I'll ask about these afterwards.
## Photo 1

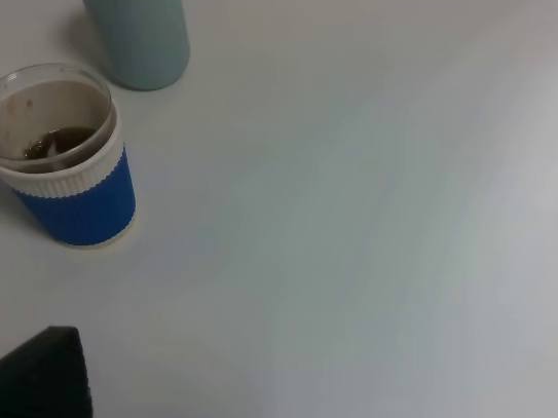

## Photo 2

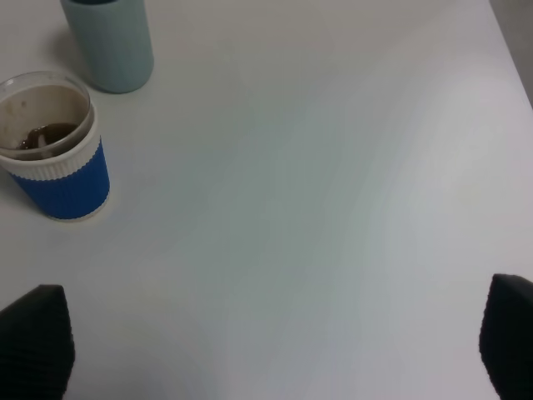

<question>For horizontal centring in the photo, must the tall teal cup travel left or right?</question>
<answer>right</answer>
